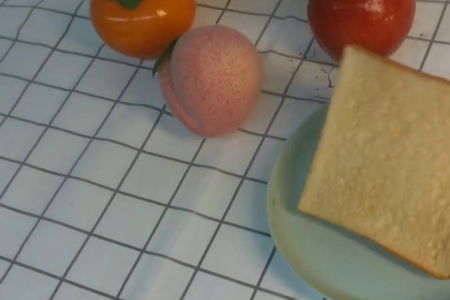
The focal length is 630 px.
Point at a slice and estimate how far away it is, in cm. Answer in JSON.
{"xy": [418, 135], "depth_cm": 41.1}
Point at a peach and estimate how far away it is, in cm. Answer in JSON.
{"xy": [211, 73], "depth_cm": 44.6}
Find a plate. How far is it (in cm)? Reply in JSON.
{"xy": [359, 275], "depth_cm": 41.7}
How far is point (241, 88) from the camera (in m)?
0.46
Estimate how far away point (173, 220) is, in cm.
47.4
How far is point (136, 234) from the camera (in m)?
0.47
